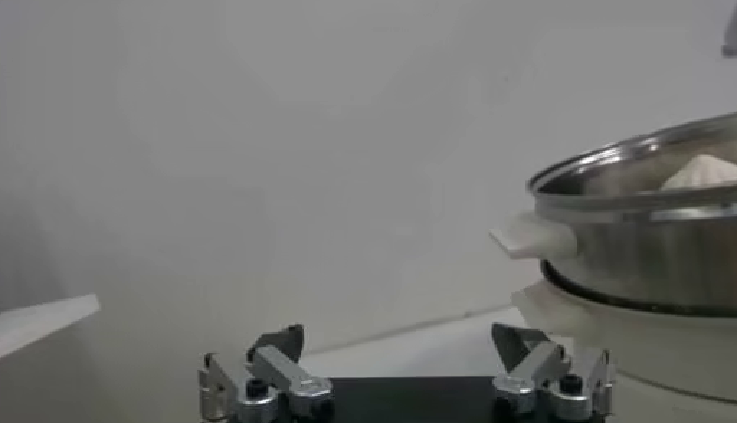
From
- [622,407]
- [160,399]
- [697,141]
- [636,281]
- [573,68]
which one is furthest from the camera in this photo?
[160,399]

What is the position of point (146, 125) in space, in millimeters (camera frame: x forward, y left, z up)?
(697, 326, 125)

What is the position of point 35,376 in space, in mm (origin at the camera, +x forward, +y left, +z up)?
(784, 558, -275)

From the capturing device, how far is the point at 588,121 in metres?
0.659

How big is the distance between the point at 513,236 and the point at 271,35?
476 mm

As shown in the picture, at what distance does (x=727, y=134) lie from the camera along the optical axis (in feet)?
1.460

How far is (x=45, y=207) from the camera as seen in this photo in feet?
2.392

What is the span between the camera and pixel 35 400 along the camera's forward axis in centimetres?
79.2

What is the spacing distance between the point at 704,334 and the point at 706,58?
0.541 metres

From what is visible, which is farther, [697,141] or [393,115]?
[393,115]

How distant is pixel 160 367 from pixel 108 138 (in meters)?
0.370

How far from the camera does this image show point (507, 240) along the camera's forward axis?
0.346m

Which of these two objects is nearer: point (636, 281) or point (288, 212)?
point (636, 281)

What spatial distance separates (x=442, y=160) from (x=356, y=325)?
286mm

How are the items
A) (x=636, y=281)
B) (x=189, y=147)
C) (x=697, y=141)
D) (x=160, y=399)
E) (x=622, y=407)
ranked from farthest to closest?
(x=160, y=399) > (x=189, y=147) > (x=697, y=141) > (x=622, y=407) > (x=636, y=281)

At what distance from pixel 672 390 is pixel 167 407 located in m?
0.752

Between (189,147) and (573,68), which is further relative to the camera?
(189,147)

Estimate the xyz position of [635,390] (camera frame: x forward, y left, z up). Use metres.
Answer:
(0.302, -0.175, -0.117)

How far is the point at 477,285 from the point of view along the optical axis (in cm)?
71.3

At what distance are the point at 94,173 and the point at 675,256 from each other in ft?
2.447

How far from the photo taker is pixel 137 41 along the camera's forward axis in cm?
67.6

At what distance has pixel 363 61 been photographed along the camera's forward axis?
26.10 inches

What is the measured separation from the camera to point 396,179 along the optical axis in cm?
69.0
